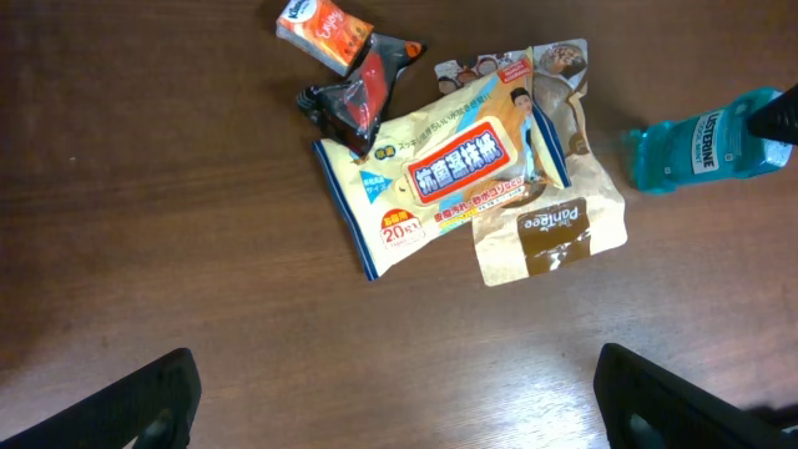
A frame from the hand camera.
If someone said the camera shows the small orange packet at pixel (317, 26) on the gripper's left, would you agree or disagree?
Agree
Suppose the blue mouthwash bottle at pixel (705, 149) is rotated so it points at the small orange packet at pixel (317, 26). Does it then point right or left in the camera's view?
Left
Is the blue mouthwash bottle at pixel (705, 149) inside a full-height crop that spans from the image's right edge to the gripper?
Yes
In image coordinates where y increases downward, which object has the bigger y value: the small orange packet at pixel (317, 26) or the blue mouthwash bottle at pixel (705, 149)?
The blue mouthwash bottle
